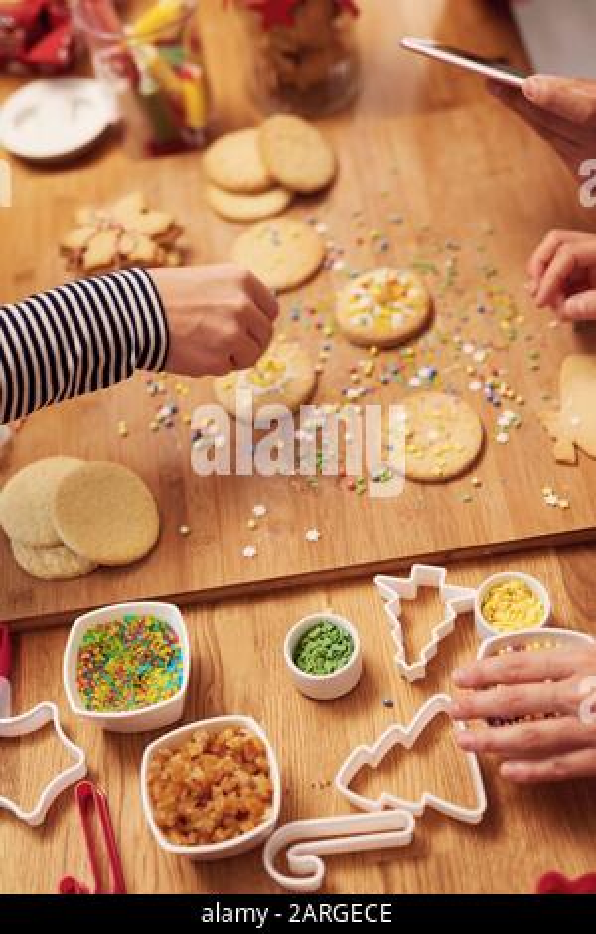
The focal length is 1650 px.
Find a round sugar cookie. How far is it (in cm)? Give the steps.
Pixel: (106, 513)
Opposite edges: (64, 477), (148, 551)
Size in the image = sqrt((148 - 64)^2 + (551 - 477)^2) = 112 px
Actual size ≈ 7.6 cm
Depth = focal length * actual size / size in the image = 1650 * 7.6 / 112 = 112.0 cm
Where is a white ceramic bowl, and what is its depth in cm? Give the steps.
Pixel: (225, 845)
Opposite edges: (205, 720), (221, 859)
Size in the image = sqrt((221 - 205)^2 + (859 - 720)^2) = 140 px
Actual size ≈ 8.2 cm
Depth = focal length * actual size / size in the image = 1650 * 8.2 / 140 = 96.6 cm
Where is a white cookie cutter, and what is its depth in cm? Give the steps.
Pixel: (330, 845)
Opposite edges: (265, 865), (414, 819)
Size in the image = sqrt((414 - 265)^2 + (865 - 819)^2) = 156 px
Actual size ≈ 9.3 cm
Depth = focal length * actual size / size in the image = 1650 * 9.3 / 156 = 98.4 cm
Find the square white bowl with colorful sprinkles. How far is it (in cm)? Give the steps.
Pixel: (128, 666)
Opposite edges: (94, 722), (165, 605)
Size in the image = sqrt((165 - 94)^2 + (722 - 605)^2) = 137 px
Actual size ≈ 8.8 cm
Depth = focal length * actual size / size in the image = 1650 * 8.8 / 137 = 106.0 cm
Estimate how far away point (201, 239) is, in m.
1.312
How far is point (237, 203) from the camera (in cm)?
132.4
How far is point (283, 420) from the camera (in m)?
1.183
